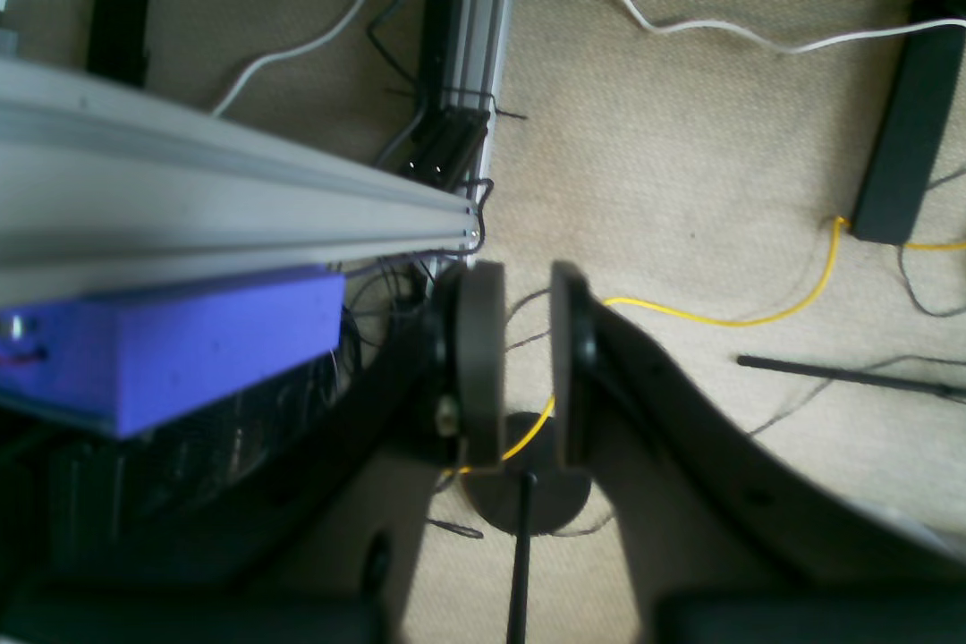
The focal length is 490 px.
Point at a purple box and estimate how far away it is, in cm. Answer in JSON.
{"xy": [148, 349], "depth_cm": 14.0}
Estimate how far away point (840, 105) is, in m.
0.690
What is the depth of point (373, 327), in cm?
78.1
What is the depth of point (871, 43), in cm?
67.2
